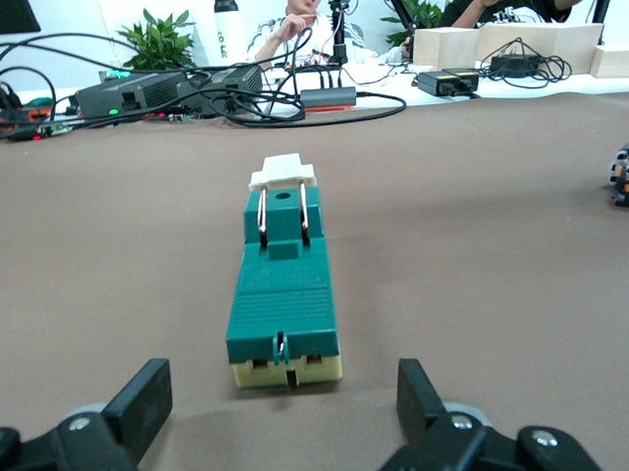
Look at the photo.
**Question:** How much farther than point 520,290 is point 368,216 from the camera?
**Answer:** Compared with point 520,290, point 368,216 is farther from the lens by 89 mm.

